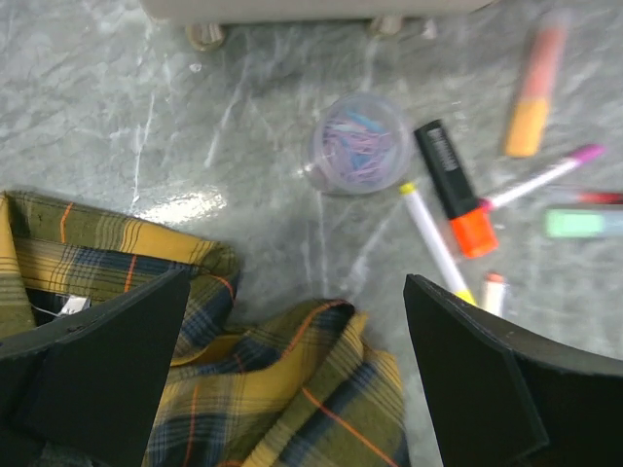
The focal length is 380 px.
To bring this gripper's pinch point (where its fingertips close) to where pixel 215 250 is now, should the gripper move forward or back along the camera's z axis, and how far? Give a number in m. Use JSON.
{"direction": "forward", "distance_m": 0.090}

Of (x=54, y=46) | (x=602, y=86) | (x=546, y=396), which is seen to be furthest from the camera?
(x=602, y=86)

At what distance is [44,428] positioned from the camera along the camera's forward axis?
7.1cm

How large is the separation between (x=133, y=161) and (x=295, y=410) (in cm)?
18.7

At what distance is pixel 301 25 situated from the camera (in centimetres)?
26.9

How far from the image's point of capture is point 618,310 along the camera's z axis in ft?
1.088

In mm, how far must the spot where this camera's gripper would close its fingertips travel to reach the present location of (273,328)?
102

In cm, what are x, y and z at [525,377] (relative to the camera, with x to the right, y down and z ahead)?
(3.8, 2.5, 6.7)

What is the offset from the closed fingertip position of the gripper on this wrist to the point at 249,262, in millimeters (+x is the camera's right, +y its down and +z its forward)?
(-36, 1, 116)

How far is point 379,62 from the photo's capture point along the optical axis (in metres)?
0.281

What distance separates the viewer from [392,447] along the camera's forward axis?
248 millimetres

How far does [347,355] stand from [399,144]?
0.141 meters

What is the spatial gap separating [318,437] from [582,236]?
0.899 ft

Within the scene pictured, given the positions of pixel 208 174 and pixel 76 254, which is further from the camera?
pixel 208 174

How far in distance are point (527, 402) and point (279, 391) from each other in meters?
0.198

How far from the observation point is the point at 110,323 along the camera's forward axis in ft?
0.306

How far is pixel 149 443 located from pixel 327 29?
29.8 centimetres

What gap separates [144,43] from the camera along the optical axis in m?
0.248

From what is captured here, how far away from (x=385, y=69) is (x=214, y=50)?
0.407 ft

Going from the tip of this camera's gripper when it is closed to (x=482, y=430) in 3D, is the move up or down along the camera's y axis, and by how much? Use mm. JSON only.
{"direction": "down", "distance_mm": 25}

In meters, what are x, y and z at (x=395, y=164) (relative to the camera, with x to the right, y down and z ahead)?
(0.057, -0.047, 0.252)

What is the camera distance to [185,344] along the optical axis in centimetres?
21.0

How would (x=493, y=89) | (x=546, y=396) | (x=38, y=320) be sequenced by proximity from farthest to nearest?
(x=493, y=89) → (x=38, y=320) → (x=546, y=396)

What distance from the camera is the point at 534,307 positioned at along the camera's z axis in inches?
12.35

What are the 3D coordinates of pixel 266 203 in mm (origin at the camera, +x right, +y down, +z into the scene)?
(-31, -22, 267)

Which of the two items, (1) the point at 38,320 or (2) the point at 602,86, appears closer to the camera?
(1) the point at 38,320

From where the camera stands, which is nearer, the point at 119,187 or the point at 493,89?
the point at 119,187
